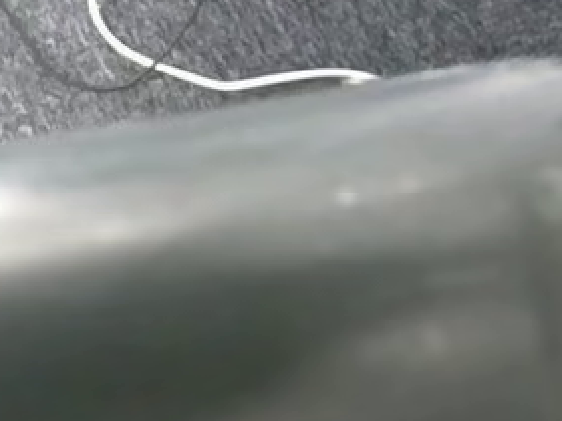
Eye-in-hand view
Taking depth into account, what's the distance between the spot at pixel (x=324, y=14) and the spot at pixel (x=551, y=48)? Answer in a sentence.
It's about 182 millimetres.
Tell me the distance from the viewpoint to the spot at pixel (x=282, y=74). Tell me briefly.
Close to 761 millimetres.
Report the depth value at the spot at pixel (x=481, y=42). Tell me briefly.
Depth: 776 millimetres.
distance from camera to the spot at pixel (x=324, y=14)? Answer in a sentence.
The depth is 787 millimetres.
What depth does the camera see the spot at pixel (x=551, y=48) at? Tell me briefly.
Maybe 767 millimetres.
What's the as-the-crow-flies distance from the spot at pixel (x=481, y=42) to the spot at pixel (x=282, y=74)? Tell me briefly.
Just about 163 millimetres.
